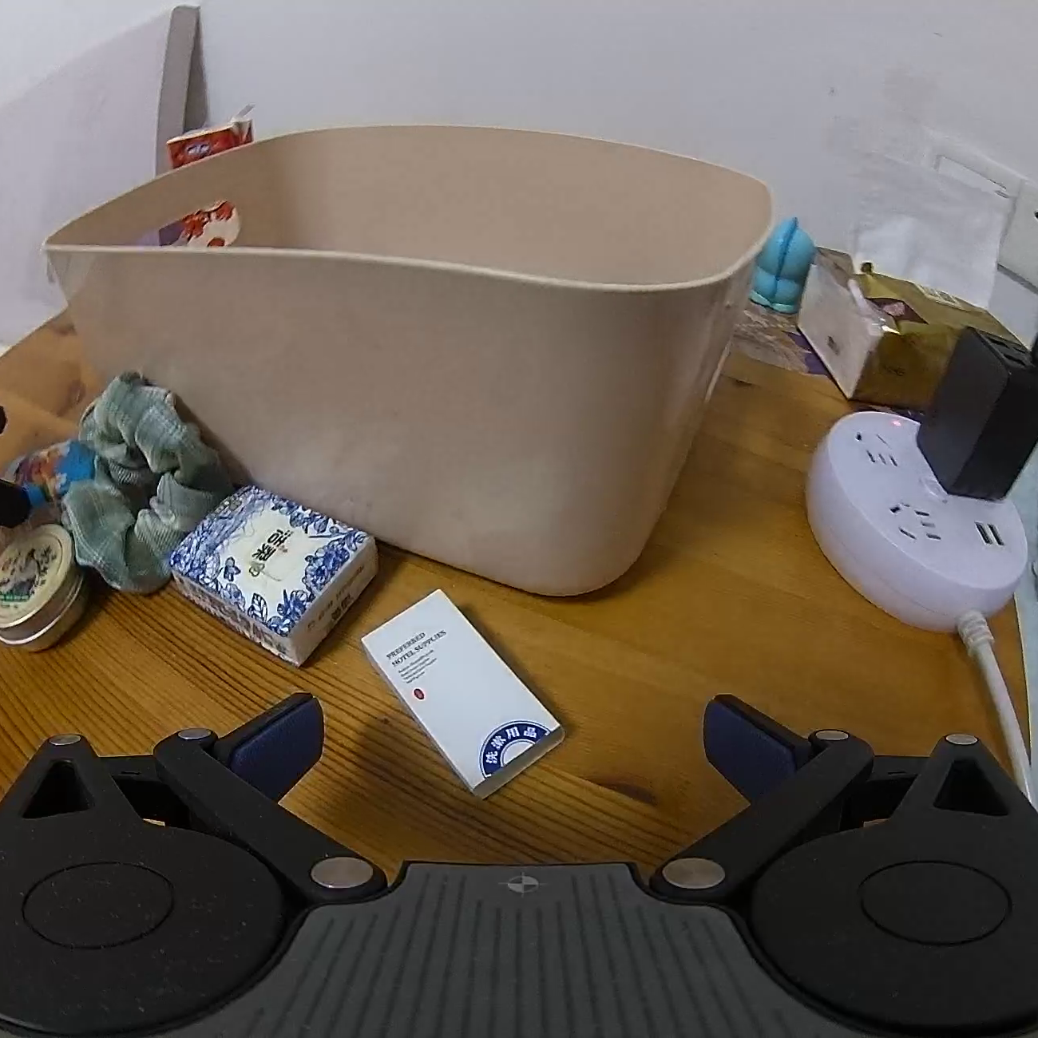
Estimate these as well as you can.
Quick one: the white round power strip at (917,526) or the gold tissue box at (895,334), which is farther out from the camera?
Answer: Looks like the gold tissue box.
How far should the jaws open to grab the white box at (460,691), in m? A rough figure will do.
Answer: roughly 0.03 m
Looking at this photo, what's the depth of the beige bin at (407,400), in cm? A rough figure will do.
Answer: Maybe 15 cm.
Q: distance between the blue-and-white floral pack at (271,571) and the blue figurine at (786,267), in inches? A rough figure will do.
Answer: Straight line: 15 in.
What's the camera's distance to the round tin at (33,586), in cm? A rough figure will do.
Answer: I'd estimate 17 cm.
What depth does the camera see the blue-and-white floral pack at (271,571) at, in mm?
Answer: I'd estimate 176 mm.
